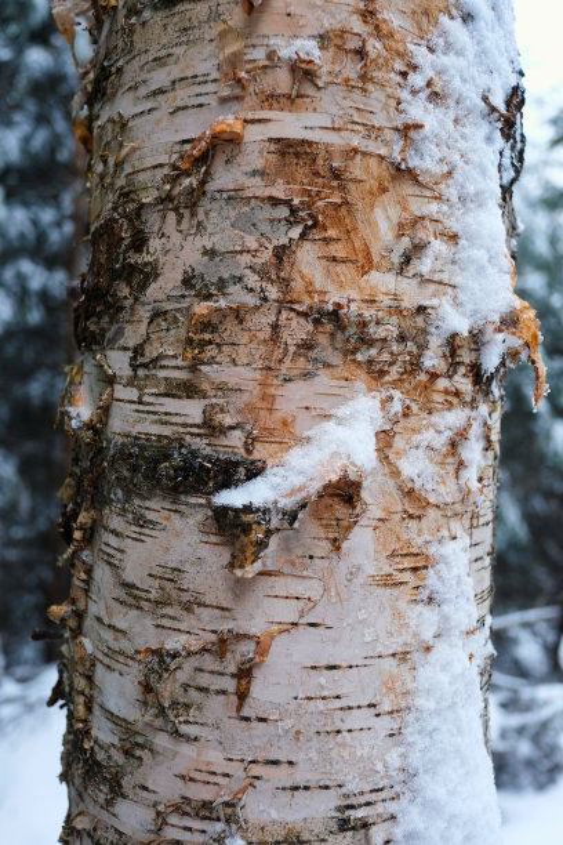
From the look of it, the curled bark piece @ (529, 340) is 49.9 centimeters from the camera.
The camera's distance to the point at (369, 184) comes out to 45.8 centimeters.
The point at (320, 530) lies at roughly 44.6 centimeters from the camera.
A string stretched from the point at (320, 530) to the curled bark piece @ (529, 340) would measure 17.5 centimeters.
